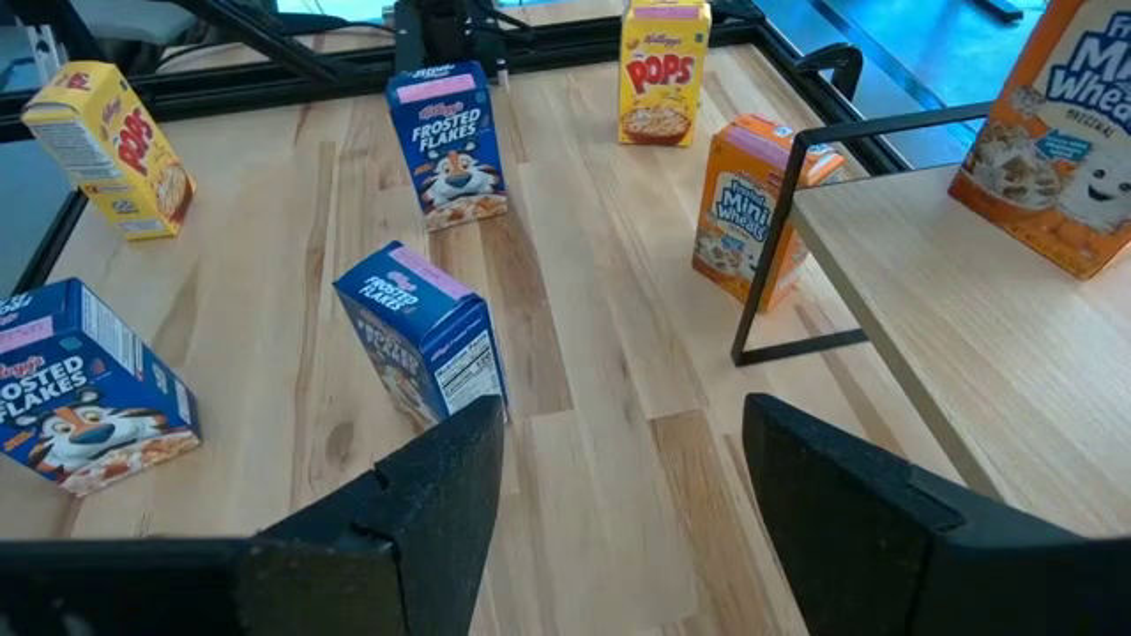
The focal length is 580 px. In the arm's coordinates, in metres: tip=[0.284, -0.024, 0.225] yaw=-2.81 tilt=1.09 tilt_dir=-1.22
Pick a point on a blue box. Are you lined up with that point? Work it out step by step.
Blue box: pixel (437, 96)
Going straight down, the gripper lands: below the picture
Gap right in the picture ≈ -0.116 m
Gap up in the picture ≈ 0.335 m
Picture right, in the arm's axes = (cos(yaw), sin(yaw)) = (cos(-2.81), sin(-2.81)) = (-0.946, -0.326)
Picture up, in the arm's axes = (-sin(yaw), cos(yaw)) = (0.326, -0.946)
Move = gap right · picture right + gap up · picture up = -0.116 · (-0.946, -0.326) + 0.335 · (0.326, -0.946) = (0.219, -0.279) m
Target = tip + move = (0.284, -0.024) + (0.219, -0.279) = (0.503, -0.303) m
Length of the move = √(0.219² + (-0.279)²) = 0.355 m
Lined up (within 0.02 m)? 0.355 ≥ 0.02, so no
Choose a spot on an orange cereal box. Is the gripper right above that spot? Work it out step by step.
Orange cereal box: pixel (751, 143)
Going straight down, the gripper lands: below the picture
Gap right in the picture ≈ 0.094 m
Gap up in the picture ≈ 0.262 m
Picture right, in the arm's axes = (cos(yaw), sin(yaw)) = (cos(-2.81), sin(-2.81)) = (-0.946, -0.326)
Picture up, in the arm's axes = (-sin(yaw), cos(yaw)) = (0.326, -0.946)
Move = gap right · picture right + gap up · picture up = 0.094 · (-0.946, -0.326) + 0.262 · (0.326, -0.946) = (-0.004, -0.278) m
Target = tip + move = (0.284, -0.024) + (-0.004, -0.278) = (0.280, -0.302) m
Length of the move = √((-0.004)² + (-0.278)²) = 0.278 m
Lined up (within 0.02 m)? 0.278 ≥ 0.02, so no
